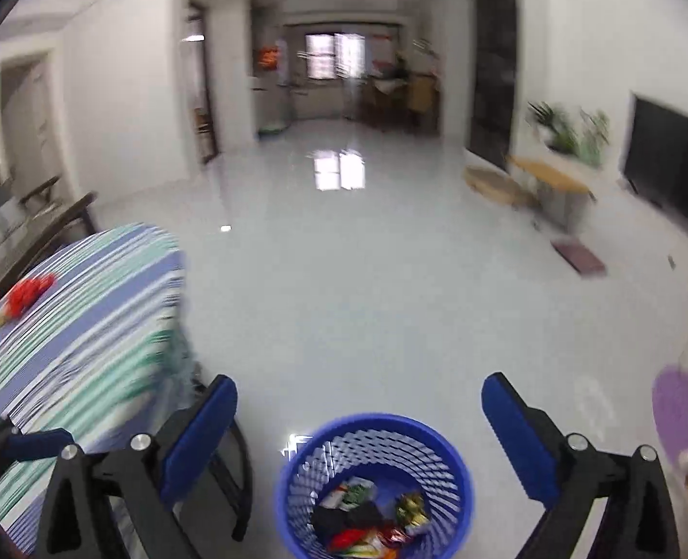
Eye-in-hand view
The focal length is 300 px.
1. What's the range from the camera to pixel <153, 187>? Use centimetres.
229 cm
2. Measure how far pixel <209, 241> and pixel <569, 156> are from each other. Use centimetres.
219 cm
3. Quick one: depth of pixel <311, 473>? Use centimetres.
39 cm
